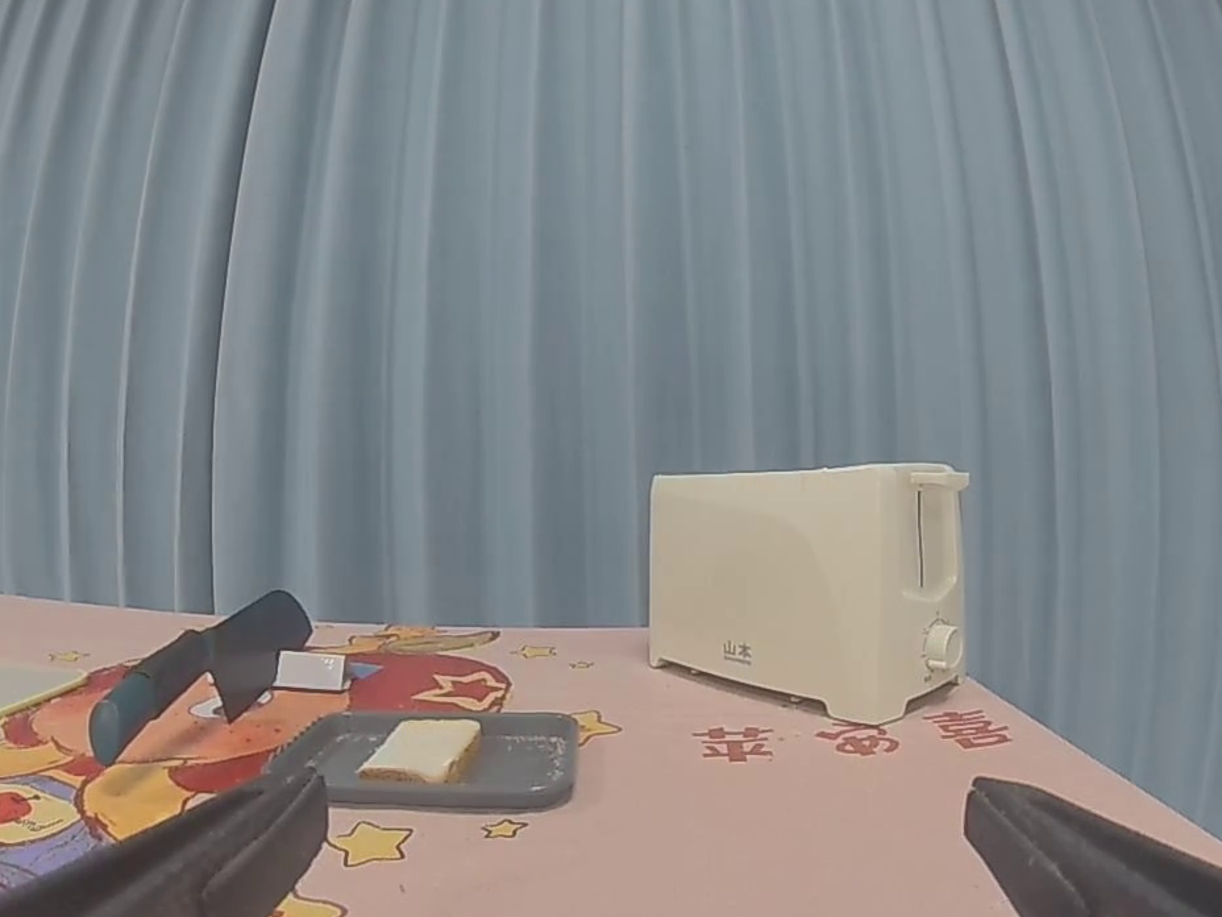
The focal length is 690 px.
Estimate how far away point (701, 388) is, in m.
1.194
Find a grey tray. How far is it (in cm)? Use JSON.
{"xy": [524, 768], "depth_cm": 33.1}
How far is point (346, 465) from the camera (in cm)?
123.2
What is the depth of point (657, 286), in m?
1.197
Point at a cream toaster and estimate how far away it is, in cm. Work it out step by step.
Position in the image: (814, 586)
Endpoints: (809, 471), (809, 698)
Size in pixels = 698 - 471 = 227 px
Actual size ≈ 14.6 cm
Distance = focal length · actual size / size in pixels = 690 · 14.6 / 227 = 44.4 cm
